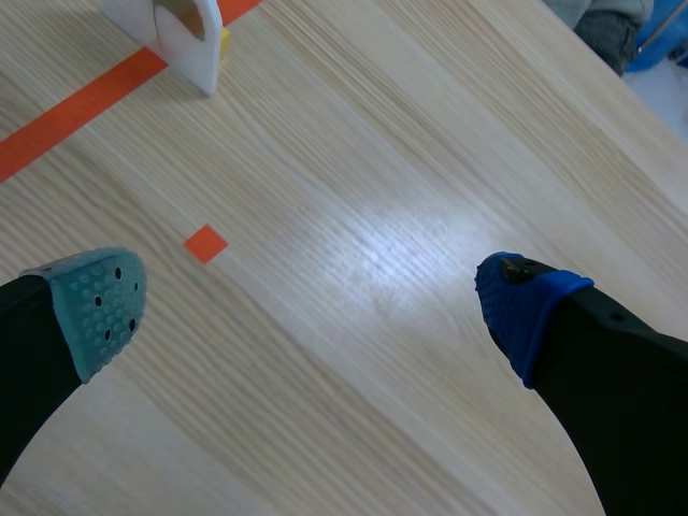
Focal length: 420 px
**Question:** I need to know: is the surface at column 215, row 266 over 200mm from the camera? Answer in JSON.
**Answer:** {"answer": true}

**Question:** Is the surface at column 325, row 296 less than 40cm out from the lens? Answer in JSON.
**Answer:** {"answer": true}

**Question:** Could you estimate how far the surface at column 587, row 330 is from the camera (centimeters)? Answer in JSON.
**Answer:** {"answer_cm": 7.9}

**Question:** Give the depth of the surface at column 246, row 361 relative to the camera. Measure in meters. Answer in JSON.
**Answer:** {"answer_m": 0.258}

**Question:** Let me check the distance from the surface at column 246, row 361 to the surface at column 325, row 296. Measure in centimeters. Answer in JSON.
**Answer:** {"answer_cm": 6.5}

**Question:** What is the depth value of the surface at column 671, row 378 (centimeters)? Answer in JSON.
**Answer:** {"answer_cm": 6.2}

